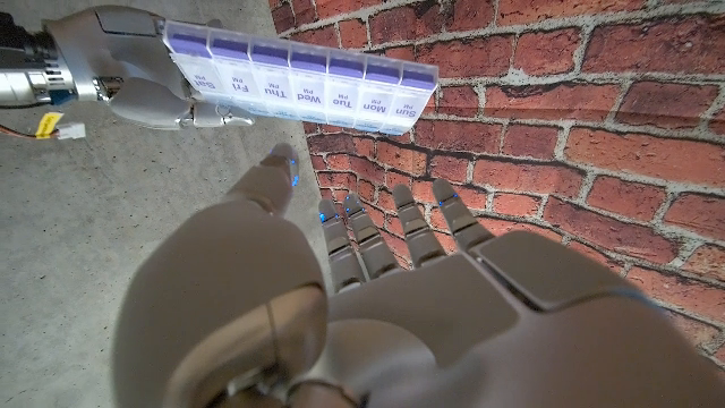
| the point at [450, 164] depth (from camera) | 58.6 centimeters. |
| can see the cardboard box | 0. |
| the point at [645, 289] depth from viewpoint | 45.3 centimeters. |
| medicine box (x, y) | [297, 75] |
